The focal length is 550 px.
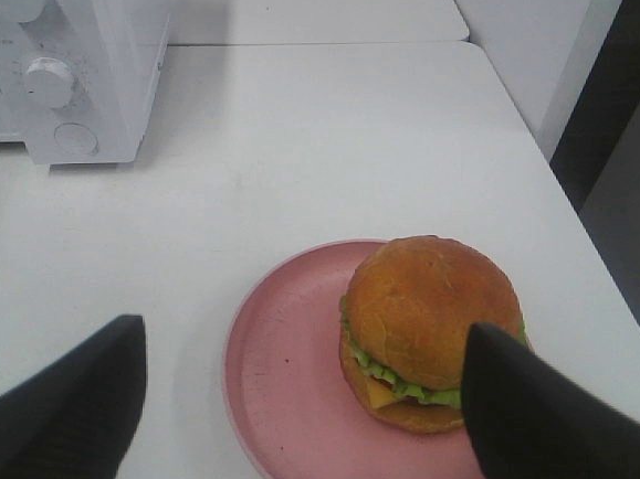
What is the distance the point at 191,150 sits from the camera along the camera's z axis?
1.779 ft

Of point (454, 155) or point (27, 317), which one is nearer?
point (27, 317)

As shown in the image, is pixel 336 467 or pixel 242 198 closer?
pixel 336 467

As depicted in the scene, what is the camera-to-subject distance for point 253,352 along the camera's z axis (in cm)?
38.8

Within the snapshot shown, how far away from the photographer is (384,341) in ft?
1.030

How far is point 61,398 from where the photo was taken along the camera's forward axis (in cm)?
8.1

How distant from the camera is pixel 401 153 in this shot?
21.64 inches

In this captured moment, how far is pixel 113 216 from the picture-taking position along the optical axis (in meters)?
0.483

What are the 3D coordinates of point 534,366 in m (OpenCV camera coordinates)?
(0.038, 0.023, 0.101)

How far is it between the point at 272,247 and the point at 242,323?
91mm

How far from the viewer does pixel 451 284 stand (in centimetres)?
31.3

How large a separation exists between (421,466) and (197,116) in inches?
15.91

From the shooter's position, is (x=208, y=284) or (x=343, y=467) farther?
(x=208, y=284)

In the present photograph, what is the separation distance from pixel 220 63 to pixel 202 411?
1.400 ft

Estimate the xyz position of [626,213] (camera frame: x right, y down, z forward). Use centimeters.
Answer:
(60.9, -5.3, 111.9)

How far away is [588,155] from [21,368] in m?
1.129

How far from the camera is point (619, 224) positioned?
1142 mm

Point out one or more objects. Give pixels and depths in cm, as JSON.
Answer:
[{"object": "burger", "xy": [431, 328], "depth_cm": 30.4}, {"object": "microwave", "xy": [88, 68], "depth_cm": 43.2}, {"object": "pink plate", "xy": [289, 390], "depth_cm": 37.3}]
